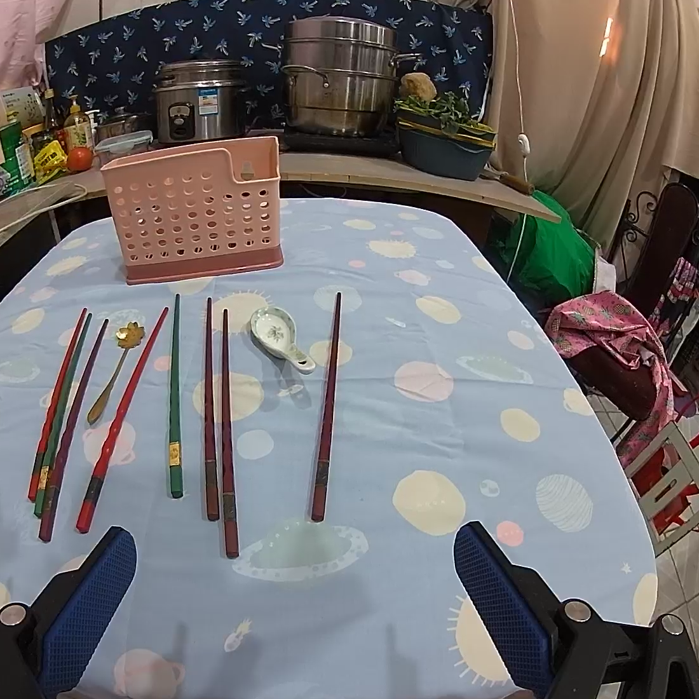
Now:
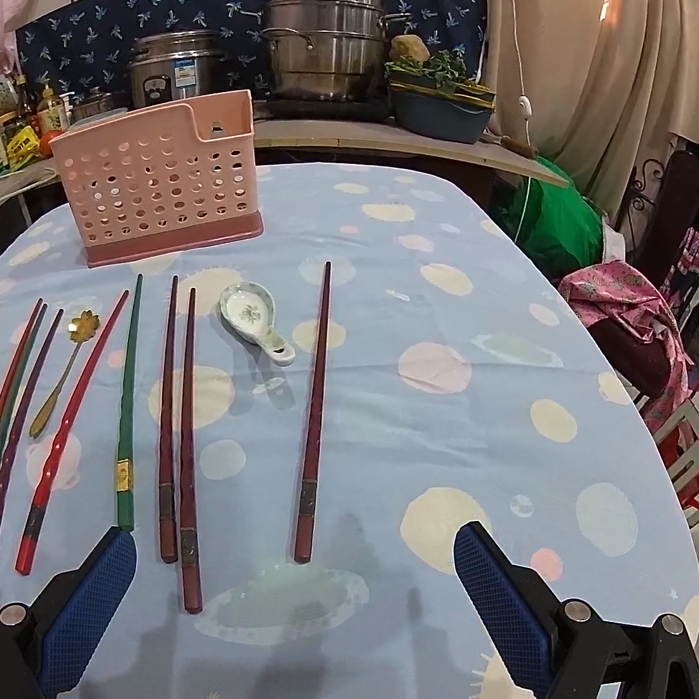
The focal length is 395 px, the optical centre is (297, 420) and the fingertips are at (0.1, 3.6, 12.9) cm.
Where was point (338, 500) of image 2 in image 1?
[345, 476]
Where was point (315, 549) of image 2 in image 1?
[327, 512]
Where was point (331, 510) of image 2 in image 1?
[339, 483]
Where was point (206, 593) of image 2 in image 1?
[242, 542]
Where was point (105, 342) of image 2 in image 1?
[150, 349]
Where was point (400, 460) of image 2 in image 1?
[393, 449]
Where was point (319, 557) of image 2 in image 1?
[330, 517]
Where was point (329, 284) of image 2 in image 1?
[339, 311]
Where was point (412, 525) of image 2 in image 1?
[401, 497]
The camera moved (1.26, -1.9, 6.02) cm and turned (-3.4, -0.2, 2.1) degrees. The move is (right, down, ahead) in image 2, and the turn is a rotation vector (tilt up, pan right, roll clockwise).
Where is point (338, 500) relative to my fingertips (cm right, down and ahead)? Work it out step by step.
Same point in image 1: (345, 476)
Lens distortion: small
Corrected for the turn = (345, 476) rotated by (3.4, 0.2, -2.1) degrees = (348, 450)
Disparity in y = 450 - 500 = -50 px
Pixels from centre = 450 - 420 = 30 px
Depth = (focal length · move down - pixels from centre · move ahead) / disparity = (395 · (-1.9) - 30 · 6.02) / (-50) = (-750.5 - 180.6) / (-50) = -931.1 / (-50) = 18.6 cm
Right of the camera = (x - centre x) · depth / focal length = (338 - 297) · 18.6 / 395 = 1.9 cm
Down from the camera = (y - centre y) · depth / focal length = (500 - 420) · 18.6 / 395 = 3.8 cm
From the fingertips = (right, down, depth) - fingertips = (1.9, 3.8, 18.6) - (0.1, 3.6, 12.9) = (1.8, 0.2, 5.7) cm
Would the fingertips close on that exact spot? no
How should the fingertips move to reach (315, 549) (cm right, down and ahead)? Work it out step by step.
Same point in image 1: (327, 512)
Lens distortion: small
Corrected for the turn = (327, 512) rotated by (3.4, 0.2, -2.1) degrees = (331, 486)
Disparity in y = 486 - 549 = -63 px
Pixels from centre = 486 - 420 = 66 px
Depth = (focal length · move down - pixels from centre · move ahead) / disparity = (395 · (-1.9) - 66 · 6.02) / (-63) = (-750.5 - 397.32) / (-63) = -1147.82 / (-63) = 18.2 cm
Right of the camera ≈ 0.9 cm
Down from the camera ≈ 6.2 cm
From the fingertips = (right, down, depth) - fingertips = (0.9, 6.2, 18.2) - (0.1, 3.6, 12.9) = (0.8, 2.6, 5.3) cm
Would the fingertips close on that exact spot? no
